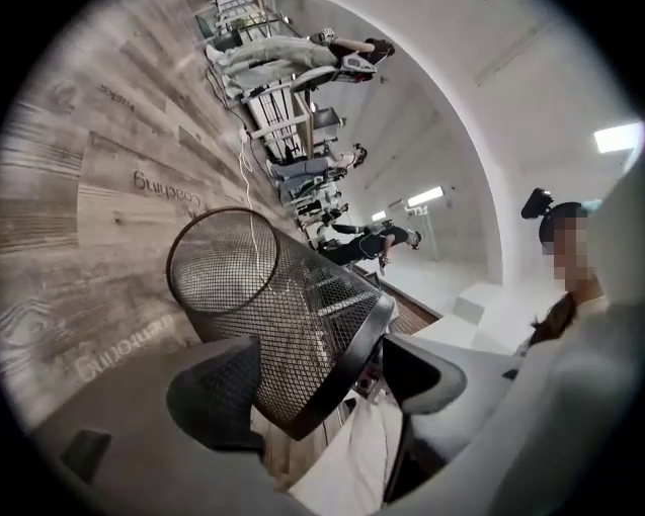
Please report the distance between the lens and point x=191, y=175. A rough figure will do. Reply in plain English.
Estimated at 0.3 meters.
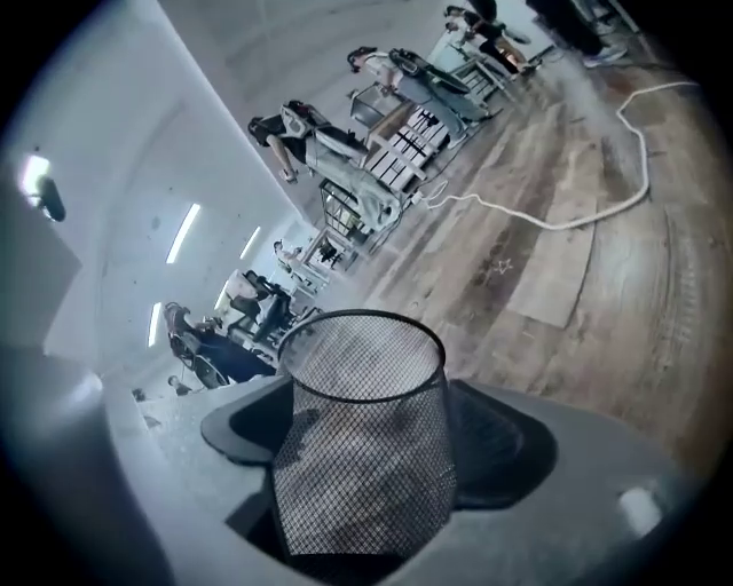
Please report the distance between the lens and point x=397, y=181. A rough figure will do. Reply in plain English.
Estimated at 2.4 meters.
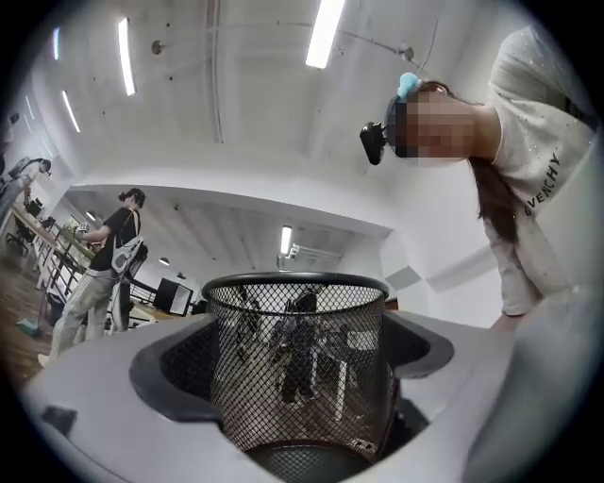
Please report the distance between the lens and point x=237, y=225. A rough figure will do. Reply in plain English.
Estimated at 4.0 meters.
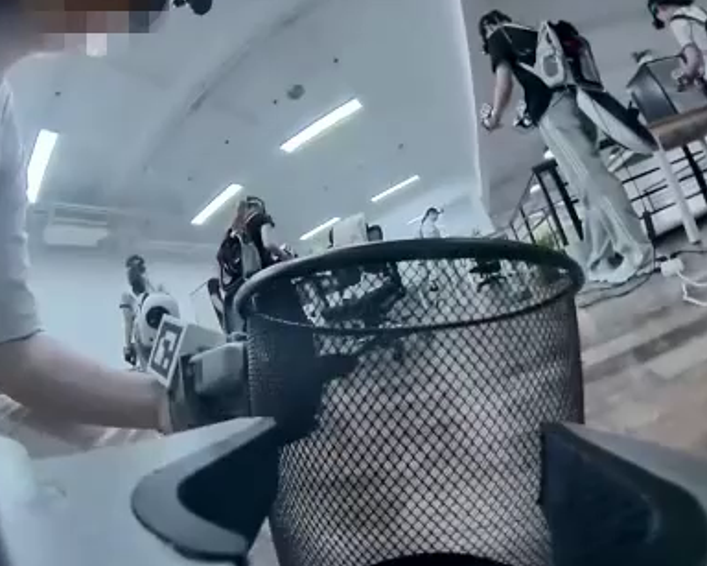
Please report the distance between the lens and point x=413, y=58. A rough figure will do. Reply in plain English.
Estimated at 3.4 meters.
